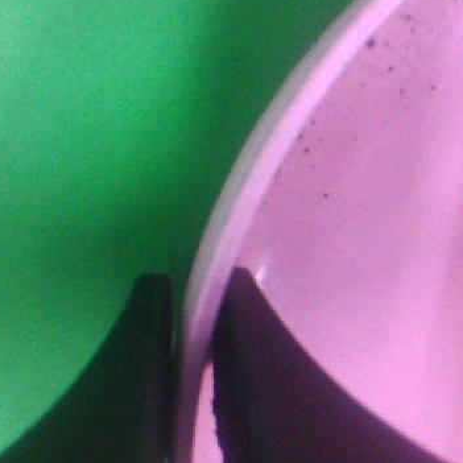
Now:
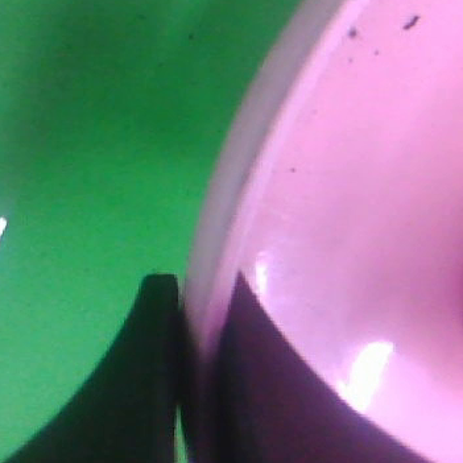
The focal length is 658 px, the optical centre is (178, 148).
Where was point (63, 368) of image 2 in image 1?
out of view
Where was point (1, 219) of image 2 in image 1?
out of view
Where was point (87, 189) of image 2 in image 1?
out of view
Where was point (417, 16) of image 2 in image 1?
moved
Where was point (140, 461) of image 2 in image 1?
on the gripper
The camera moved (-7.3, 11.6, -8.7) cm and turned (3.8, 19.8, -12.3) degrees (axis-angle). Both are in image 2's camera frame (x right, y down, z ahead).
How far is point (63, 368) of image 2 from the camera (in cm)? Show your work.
Match in image 1: out of view, so can't triangulate
Depth by eye ≈ 21.3 cm
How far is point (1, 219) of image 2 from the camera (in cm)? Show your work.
Match in image 1: out of view, so can't triangulate
Depth by eye ≈ 19.0 cm
